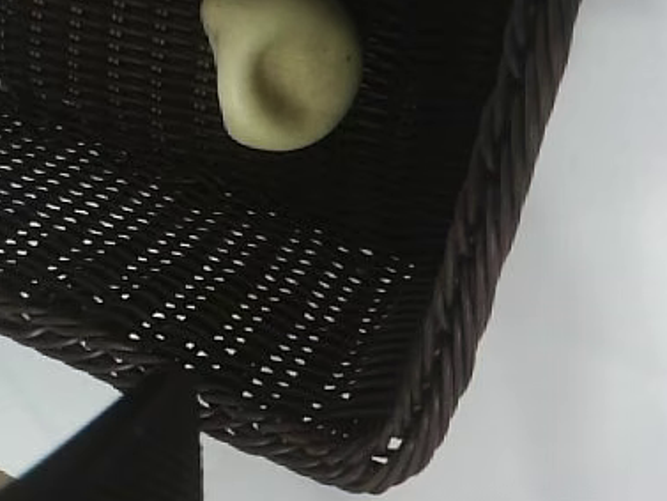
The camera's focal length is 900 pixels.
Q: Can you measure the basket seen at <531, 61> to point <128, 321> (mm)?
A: 162 mm
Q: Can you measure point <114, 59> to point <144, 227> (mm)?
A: 73 mm
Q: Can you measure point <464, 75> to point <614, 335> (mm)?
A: 105 mm
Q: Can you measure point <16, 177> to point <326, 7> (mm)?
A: 136 mm
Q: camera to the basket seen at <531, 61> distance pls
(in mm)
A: 193 mm
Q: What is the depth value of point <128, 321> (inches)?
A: 12 in
